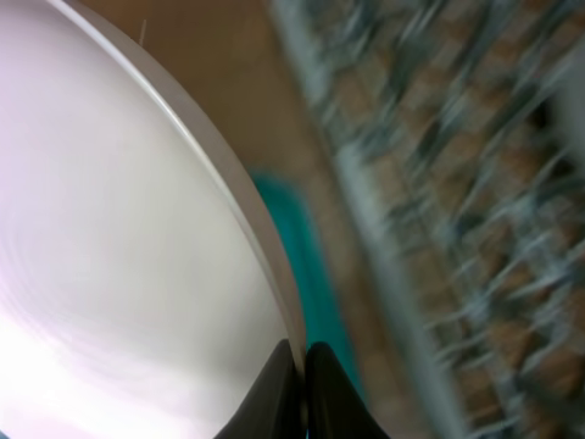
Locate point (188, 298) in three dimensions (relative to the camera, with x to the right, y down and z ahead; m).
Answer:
(-0.029, 0.022, 0.111)

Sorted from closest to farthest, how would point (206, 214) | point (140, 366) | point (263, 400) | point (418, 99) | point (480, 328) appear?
point (263, 400) < point (206, 214) < point (140, 366) < point (480, 328) < point (418, 99)

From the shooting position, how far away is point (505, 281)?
253 millimetres

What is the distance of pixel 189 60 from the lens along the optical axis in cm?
31.9

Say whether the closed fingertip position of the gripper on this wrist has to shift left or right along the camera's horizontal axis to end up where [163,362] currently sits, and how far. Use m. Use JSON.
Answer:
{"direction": "left", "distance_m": 0.041}

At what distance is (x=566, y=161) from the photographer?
254mm

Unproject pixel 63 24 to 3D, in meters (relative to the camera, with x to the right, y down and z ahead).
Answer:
(-0.047, -0.040, 0.081)

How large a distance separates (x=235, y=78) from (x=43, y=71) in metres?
0.237

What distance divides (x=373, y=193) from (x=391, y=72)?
0.291ft

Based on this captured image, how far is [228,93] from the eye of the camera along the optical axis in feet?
1.018

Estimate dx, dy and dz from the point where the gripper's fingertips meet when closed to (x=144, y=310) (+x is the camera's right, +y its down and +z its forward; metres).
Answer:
(-0.046, -0.008, 0.022)

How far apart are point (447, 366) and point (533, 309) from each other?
66 millimetres

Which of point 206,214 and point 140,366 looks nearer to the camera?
point 206,214

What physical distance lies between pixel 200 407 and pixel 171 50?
28.9 cm

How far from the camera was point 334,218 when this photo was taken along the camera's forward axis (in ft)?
0.932

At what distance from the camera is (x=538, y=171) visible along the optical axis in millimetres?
256

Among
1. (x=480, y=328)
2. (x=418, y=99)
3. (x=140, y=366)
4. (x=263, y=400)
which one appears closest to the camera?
(x=263, y=400)

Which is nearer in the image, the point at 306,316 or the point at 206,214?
the point at 206,214

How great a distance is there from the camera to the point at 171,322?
0.115m

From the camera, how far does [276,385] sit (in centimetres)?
7.0

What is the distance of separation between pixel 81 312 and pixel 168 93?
79 millimetres

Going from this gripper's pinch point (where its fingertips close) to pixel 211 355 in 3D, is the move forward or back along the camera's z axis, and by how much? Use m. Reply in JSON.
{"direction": "forward", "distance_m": 0.019}

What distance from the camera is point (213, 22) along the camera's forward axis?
0.320 metres

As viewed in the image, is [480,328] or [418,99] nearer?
[480,328]

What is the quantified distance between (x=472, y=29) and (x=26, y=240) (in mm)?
295

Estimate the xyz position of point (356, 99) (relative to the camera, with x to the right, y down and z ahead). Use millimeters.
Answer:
(46, -86, 282)

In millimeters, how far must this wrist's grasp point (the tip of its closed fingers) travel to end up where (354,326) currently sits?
185
